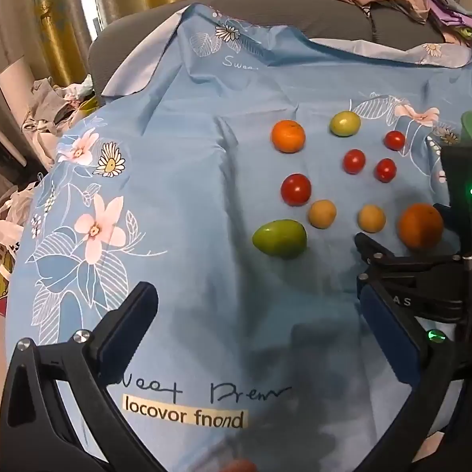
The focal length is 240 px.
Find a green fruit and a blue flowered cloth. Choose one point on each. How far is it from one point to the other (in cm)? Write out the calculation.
Green fruit: at (284, 237), depth ≈ 19.1 cm
Blue flowered cloth: at (260, 361), depth ≈ 13.3 cm
Gap across the image ≈ 7.6 cm
Depth gap = 19.1 - 13.3 = 5.8 cm
Straight-line distance = √(gap across the image² + depth gap²) = √(7.6² + 5.8²) = 9.6 cm
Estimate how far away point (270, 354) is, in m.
0.13
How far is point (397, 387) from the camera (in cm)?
12.3
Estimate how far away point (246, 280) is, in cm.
17.4
